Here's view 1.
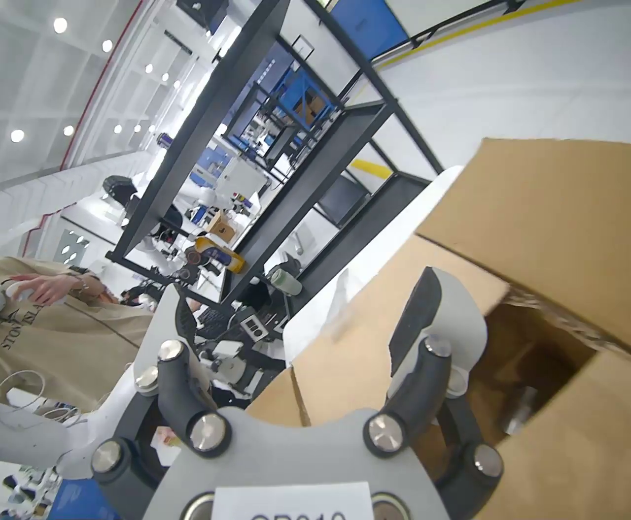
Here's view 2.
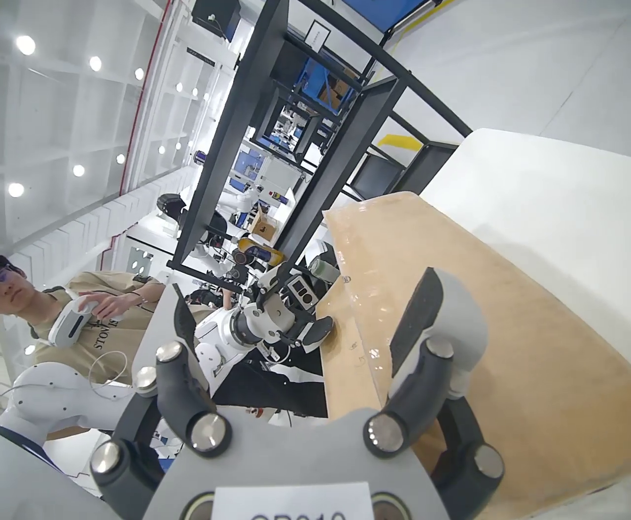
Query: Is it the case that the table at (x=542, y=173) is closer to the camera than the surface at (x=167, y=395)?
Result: Nope
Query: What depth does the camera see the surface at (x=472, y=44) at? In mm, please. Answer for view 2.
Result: 1548 mm
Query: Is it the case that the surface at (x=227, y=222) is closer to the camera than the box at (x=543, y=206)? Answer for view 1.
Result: Nope
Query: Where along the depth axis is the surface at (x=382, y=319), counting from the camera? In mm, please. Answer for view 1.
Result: 251 mm
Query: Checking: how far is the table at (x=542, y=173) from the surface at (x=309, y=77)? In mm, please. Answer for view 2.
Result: 3417 mm
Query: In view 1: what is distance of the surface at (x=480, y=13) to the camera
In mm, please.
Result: 1939 mm
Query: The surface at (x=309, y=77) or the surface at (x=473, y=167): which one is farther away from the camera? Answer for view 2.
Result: The surface at (x=309, y=77)
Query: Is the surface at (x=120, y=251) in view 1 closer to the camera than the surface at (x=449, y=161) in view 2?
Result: Nope
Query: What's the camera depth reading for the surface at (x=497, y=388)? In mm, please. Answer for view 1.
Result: 256 mm
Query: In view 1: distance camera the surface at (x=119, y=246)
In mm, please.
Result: 614 mm
